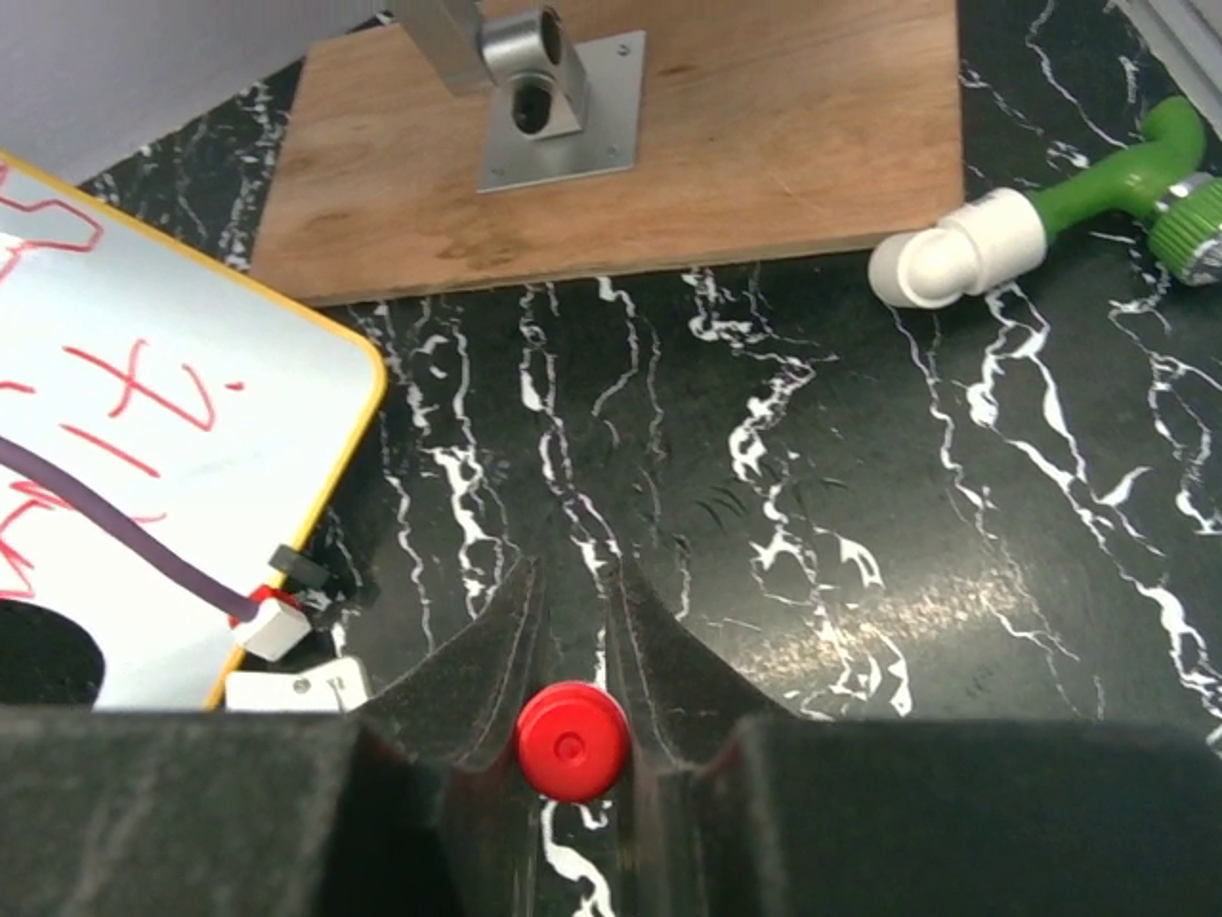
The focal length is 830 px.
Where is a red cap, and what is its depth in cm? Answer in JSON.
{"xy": [571, 721], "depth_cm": 9.1}
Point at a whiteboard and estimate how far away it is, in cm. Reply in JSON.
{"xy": [4, 306], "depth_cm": 42.8}
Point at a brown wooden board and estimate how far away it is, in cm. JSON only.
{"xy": [802, 125], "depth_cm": 43.6}
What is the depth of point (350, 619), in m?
0.449
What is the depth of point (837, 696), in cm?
34.9
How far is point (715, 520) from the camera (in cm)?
39.3
